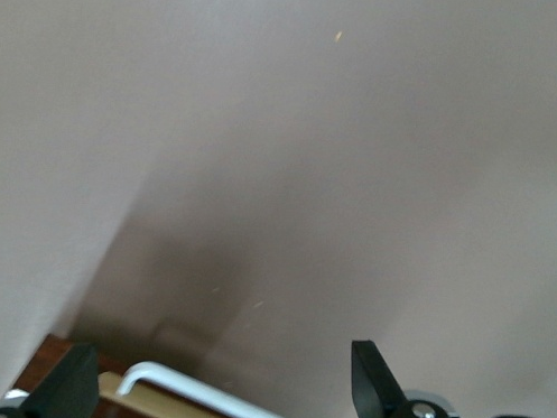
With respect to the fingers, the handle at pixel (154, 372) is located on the left.
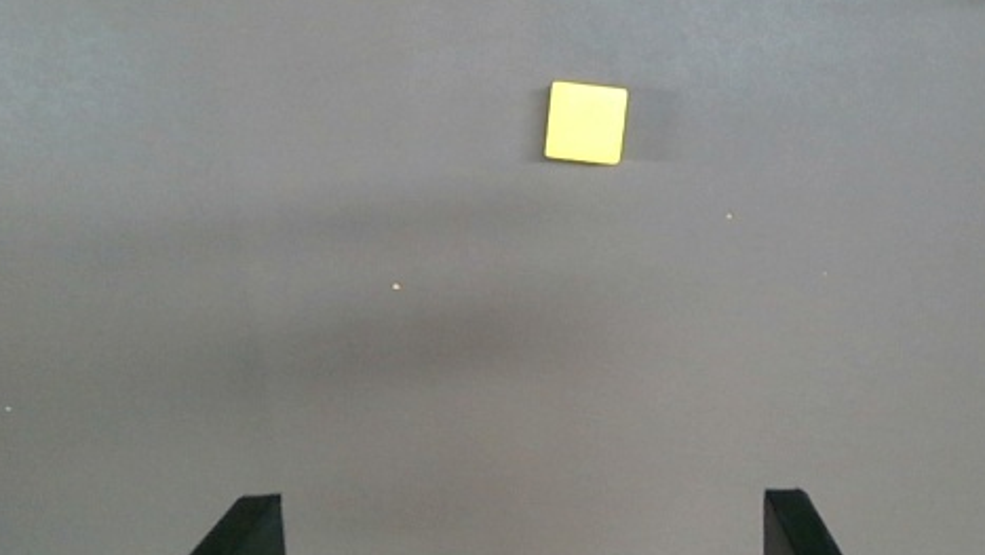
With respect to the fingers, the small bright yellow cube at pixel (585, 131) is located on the right.
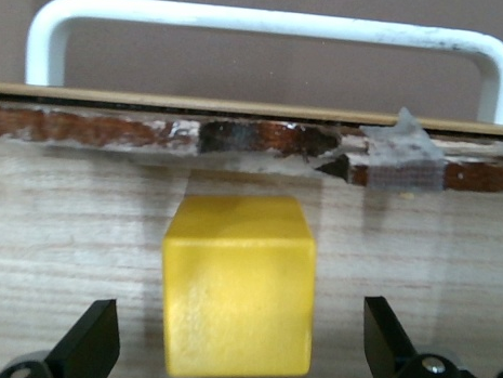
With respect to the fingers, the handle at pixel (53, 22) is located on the left.
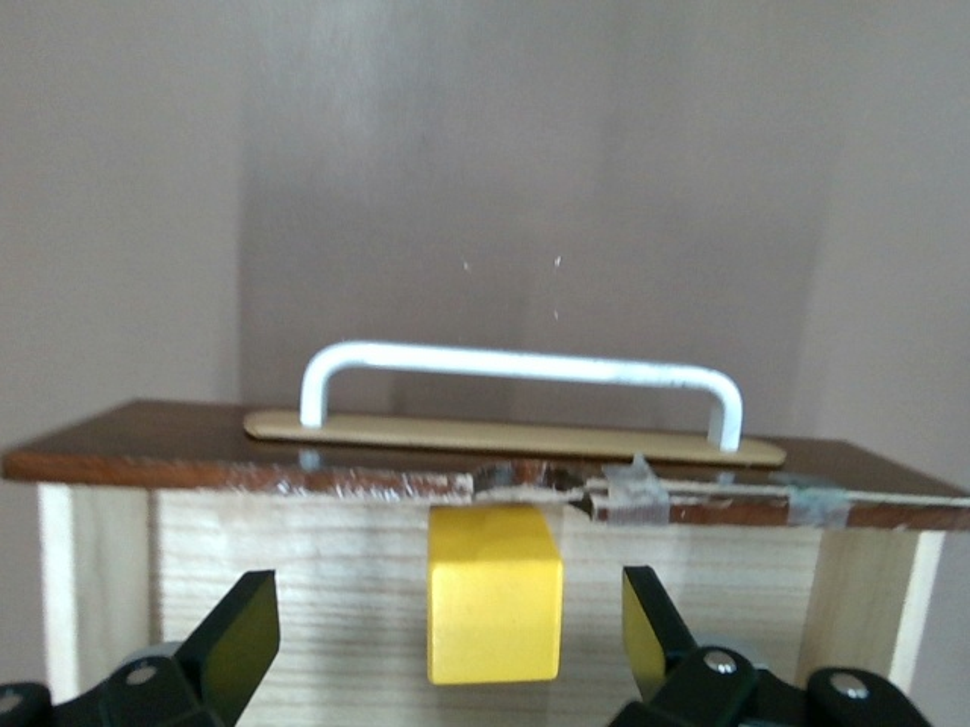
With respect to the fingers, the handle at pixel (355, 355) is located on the left.
